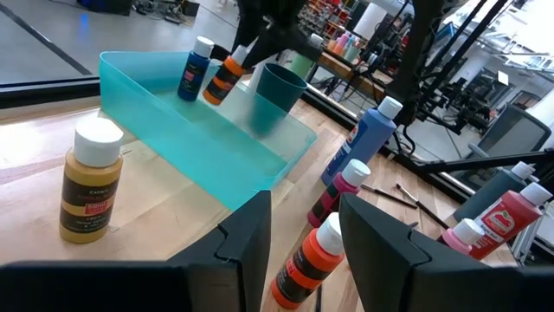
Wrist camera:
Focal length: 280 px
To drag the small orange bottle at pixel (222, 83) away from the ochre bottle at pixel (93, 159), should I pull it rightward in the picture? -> Yes.
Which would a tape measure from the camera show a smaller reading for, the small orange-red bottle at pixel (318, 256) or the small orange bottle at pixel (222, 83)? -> The small orange-red bottle.
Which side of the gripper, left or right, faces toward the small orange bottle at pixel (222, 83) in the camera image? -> Left.
